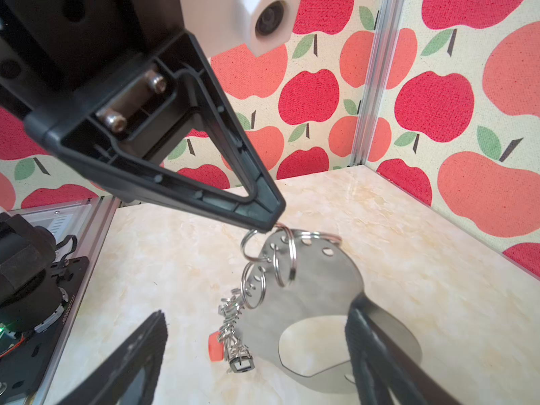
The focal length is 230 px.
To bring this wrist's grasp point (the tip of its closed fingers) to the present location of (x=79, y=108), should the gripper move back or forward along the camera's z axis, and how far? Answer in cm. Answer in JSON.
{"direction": "back", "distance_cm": 2.7}

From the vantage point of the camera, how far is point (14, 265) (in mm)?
241

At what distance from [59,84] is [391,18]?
28.85 inches

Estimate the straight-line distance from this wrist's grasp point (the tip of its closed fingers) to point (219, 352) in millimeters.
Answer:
242

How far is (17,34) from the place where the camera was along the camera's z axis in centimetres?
5.7

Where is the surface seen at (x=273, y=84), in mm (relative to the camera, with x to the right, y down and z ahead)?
(7, -284, 574)

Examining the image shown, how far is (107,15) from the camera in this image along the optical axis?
67mm

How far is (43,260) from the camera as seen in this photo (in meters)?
0.267

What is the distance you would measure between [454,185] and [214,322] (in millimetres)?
562

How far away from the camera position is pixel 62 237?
448 mm

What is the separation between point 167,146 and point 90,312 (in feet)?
1.196

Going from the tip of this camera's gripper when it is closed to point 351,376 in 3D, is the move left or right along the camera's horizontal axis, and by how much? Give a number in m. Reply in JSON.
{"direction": "right", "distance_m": 0.099}

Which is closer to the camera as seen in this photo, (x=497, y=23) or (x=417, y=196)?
(x=497, y=23)

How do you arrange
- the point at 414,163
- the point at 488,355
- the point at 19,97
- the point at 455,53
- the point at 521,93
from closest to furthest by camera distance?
the point at 19,97
the point at 488,355
the point at 521,93
the point at 455,53
the point at 414,163

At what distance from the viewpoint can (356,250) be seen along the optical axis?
1.445 ft

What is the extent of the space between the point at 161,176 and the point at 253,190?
0.035 metres

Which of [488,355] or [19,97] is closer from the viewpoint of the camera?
[19,97]

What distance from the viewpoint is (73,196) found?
549 mm

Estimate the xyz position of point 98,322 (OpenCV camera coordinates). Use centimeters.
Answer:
(-24.6, 16.1, 31.6)

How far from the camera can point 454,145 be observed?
51.2 centimetres

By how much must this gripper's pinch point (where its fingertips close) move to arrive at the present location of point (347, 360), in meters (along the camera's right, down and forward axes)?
(0.098, 0.129, 0.187)

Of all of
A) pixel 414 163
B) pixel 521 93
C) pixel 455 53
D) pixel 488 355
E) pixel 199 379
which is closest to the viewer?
pixel 199 379

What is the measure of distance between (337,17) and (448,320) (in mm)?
619

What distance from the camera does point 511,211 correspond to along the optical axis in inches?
17.56

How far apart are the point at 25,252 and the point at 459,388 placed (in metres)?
0.519

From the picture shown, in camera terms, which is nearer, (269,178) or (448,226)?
(269,178)

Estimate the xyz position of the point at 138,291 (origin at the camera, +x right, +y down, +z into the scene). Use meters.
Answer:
(-0.213, 0.133, 0.358)
